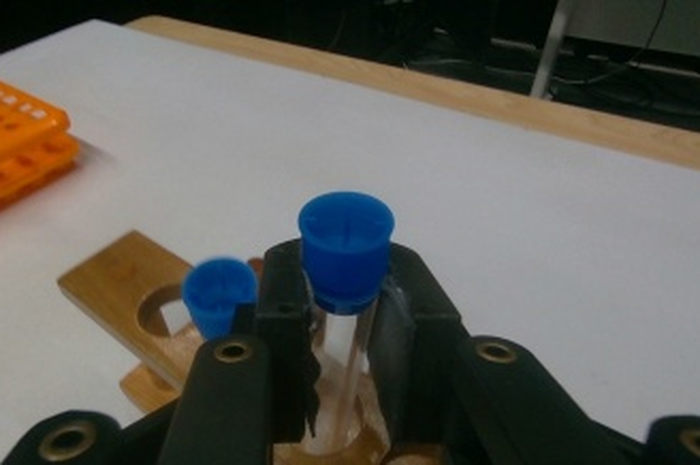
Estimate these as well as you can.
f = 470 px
What's the overall length of the blue cap near (346,248) (centimeters)? Number only.
2
What depth would a depth sensor at the camera report for the blue cap near (346,248) (centimeters)? Number only.
7
Is the blue cap near (346,248) more than 3.2 cm wide, edge to edge?
no
